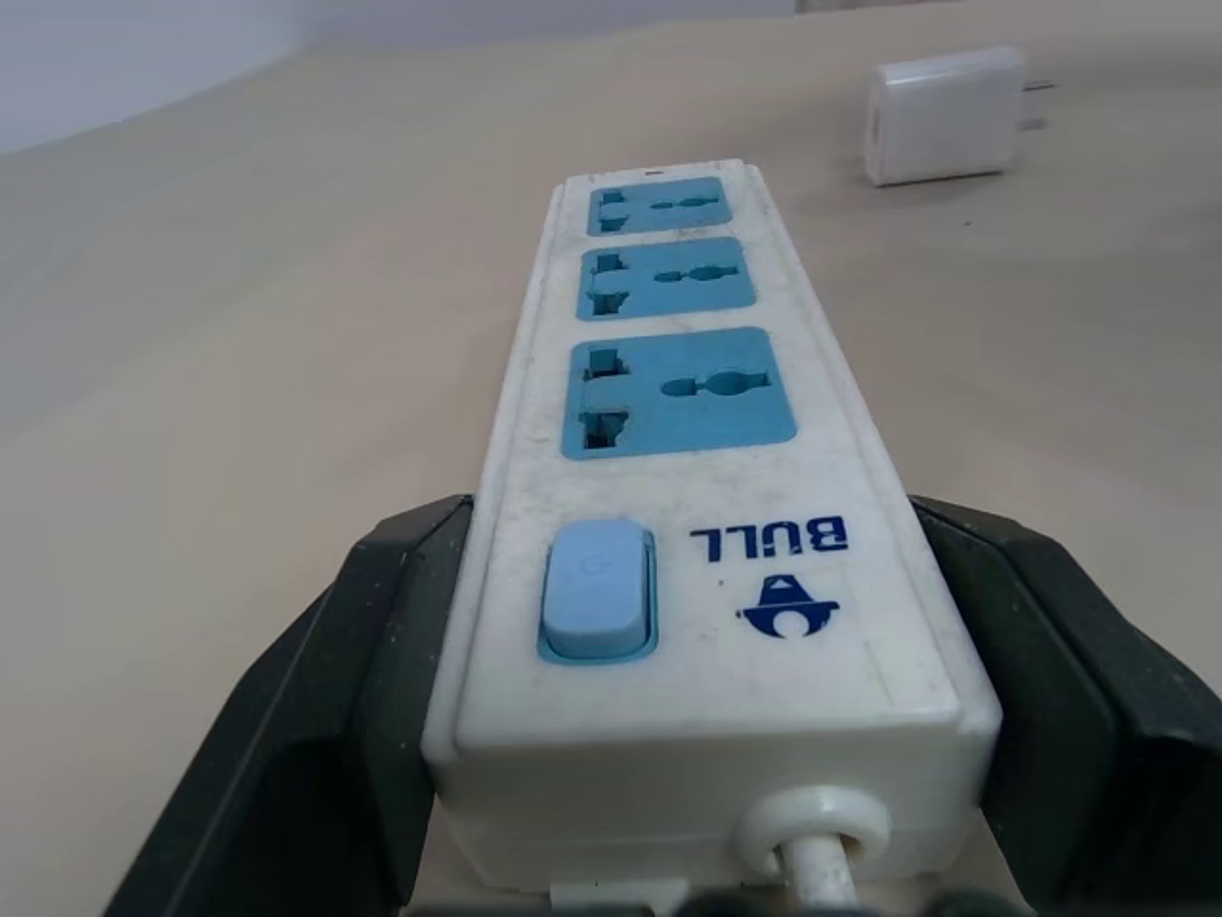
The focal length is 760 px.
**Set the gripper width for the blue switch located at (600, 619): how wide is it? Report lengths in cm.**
1.1 centimeters

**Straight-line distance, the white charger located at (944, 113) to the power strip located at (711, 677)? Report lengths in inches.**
9.5 inches

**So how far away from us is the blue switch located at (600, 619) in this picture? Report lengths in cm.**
7.4 centimeters

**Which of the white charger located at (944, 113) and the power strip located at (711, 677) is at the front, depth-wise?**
the power strip

